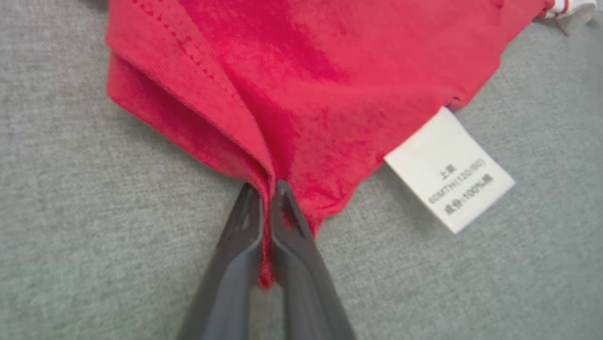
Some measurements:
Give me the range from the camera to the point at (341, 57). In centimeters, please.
12.7 centimeters
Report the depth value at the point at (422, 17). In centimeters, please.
15.8 centimeters
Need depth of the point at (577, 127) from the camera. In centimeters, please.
17.6 centimeters
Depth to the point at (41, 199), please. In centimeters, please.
6.8 centimeters
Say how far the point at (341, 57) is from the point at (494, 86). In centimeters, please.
8.3 centimeters
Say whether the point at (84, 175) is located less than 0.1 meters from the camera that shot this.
Yes
